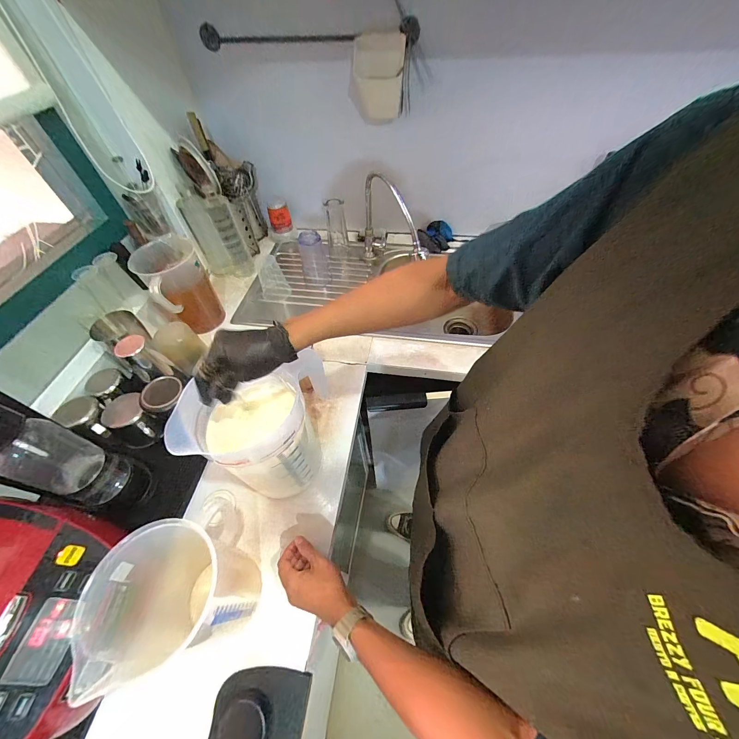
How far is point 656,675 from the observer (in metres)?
0.166

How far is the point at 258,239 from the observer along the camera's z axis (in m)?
1.072

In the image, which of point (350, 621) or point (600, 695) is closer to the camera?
point (600, 695)

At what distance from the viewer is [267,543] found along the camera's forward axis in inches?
22.45

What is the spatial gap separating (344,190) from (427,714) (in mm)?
1428

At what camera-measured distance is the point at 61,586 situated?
0.368 metres

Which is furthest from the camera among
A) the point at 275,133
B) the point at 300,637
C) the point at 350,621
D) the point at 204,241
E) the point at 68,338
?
the point at 275,133

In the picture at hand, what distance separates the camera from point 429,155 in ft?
3.256

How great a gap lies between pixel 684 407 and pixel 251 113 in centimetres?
143.4

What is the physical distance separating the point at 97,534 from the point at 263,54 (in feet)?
3.574

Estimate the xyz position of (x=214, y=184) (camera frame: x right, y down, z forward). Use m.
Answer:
(-0.408, -0.485, 0.818)

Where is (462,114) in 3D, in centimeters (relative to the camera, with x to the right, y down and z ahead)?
(25.8, -70.5, 86.0)

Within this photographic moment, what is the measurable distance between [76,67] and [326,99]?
1.942ft

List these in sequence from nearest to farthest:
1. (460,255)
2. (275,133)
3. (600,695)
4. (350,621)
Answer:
(600,695)
(460,255)
(350,621)
(275,133)

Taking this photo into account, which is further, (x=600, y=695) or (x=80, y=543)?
(x=80, y=543)

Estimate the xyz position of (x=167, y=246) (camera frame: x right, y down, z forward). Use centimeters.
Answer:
(-52.3, -31.8, 80.7)

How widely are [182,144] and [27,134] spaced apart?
0.280 m

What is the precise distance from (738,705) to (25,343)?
102.0cm

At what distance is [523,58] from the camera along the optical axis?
736 millimetres

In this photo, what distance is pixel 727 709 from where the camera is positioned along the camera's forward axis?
0.142m

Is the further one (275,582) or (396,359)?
(396,359)

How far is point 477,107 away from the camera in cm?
84.6

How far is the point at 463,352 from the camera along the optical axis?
0.784 meters
